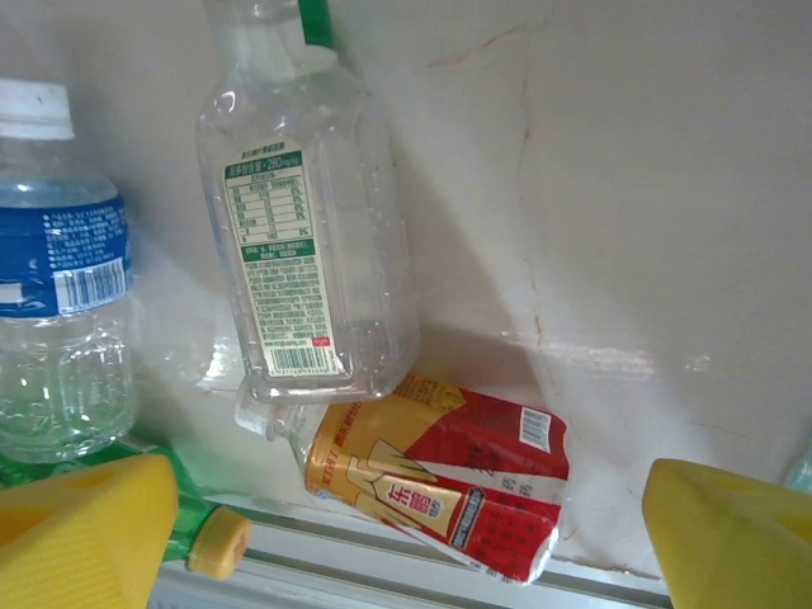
Q: Please, the length of the white label @ (267,184)?
A: 7.1 cm
Q: To grasp the yellow cap @ (221,542), what opening width is needed?
A: 2.4 cm
Q: Tell me how far it is between the yellow cap @ (221,542) and the blue label @ (64,254).
A: 14.9 cm
